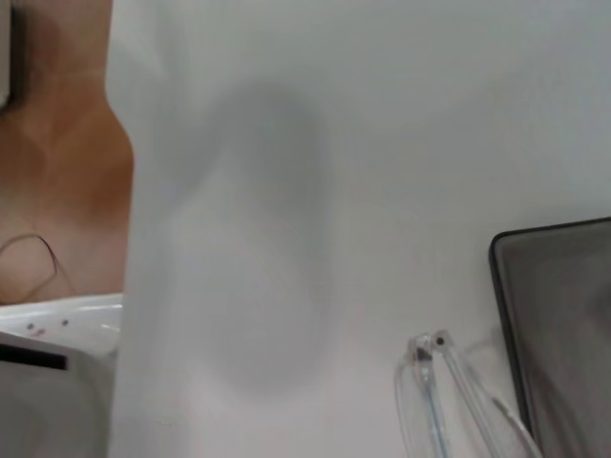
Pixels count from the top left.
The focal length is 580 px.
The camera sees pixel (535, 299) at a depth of 282 mm.
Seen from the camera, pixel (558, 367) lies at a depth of 271 mm.
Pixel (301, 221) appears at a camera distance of 322 mm.
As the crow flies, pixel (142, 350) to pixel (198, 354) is 32 mm.
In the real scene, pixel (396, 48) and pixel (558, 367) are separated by 199 mm, point to point.
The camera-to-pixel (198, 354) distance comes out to 310 mm.
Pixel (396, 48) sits 346 mm from the camera.
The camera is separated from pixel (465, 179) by 313 mm.
